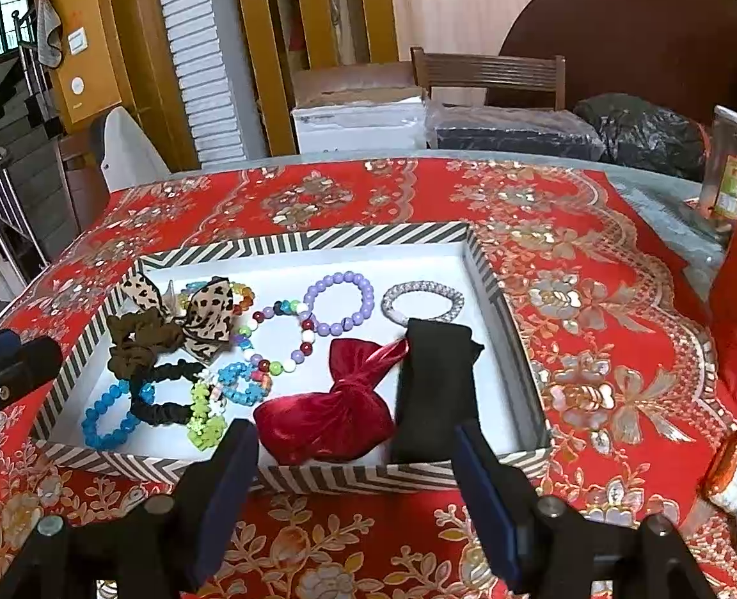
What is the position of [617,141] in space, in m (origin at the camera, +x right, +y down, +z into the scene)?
(0.509, -0.330, 0.636)

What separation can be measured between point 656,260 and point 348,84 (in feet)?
2.925

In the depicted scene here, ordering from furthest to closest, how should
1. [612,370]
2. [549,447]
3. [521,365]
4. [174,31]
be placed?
[174,31], [612,370], [521,365], [549,447]

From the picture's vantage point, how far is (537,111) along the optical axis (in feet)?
2.457

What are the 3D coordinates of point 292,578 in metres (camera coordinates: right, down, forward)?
(-0.037, 0.138, 0.156)

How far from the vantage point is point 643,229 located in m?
0.379

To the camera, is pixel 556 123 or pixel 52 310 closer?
pixel 52 310

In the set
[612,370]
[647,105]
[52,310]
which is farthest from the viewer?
[647,105]

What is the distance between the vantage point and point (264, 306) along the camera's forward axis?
0.326 meters

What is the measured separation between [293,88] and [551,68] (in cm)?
69.3

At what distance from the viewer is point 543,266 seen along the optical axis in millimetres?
341

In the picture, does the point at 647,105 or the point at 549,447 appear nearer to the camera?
the point at 549,447

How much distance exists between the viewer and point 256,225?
46.0 centimetres

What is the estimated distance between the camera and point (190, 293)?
352mm

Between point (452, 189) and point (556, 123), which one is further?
point (556, 123)

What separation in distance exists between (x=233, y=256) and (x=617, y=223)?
43.5cm

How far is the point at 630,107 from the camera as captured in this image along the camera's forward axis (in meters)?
0.628

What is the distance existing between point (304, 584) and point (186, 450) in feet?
0.380

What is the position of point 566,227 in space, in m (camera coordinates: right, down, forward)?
(0.223, -0.084, 0.397)

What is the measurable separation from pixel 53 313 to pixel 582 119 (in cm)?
97.3

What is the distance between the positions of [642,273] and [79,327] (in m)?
0.586

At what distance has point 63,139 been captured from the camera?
1.009 meters

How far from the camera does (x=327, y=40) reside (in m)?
0.926
